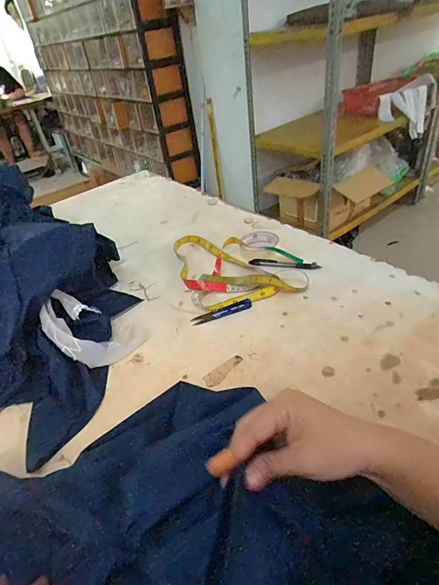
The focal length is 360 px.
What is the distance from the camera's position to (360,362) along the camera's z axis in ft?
1.64

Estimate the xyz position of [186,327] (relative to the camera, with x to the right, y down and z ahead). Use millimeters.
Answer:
(-55, 59, 604)

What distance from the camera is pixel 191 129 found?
219.7 cm

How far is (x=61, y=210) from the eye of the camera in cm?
107.1

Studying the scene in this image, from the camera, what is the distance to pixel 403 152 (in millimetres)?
2070

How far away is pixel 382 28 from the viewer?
2024mm

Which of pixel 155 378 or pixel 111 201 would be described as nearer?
pixel 155 378

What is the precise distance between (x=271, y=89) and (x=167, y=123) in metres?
0.73

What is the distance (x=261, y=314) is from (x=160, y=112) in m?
1.86

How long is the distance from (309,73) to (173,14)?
2.782 feet

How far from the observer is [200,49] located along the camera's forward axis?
189.5cm

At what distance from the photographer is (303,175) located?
5.699ft

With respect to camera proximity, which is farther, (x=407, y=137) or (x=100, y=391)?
(x=407, y=137)

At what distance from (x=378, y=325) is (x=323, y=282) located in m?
0.12

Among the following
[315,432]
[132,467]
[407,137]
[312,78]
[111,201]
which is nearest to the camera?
[315,432]

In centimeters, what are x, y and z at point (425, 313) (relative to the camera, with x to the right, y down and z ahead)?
(31.1, 3.2, 54.8)

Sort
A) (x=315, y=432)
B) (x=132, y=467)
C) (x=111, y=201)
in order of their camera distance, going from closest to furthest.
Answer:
(x=315, y=432) < (x=132, y=467) < (x=111, y=201)

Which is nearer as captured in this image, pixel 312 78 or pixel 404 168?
pixel 312 78

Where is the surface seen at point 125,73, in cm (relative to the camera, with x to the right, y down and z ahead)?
(-56.0, -129.6, 215.4)

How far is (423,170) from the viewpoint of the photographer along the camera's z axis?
216.4 centimetres

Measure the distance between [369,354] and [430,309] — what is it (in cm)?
13.4

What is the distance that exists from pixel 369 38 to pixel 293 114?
96.4cm

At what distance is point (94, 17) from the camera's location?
7.035 feet
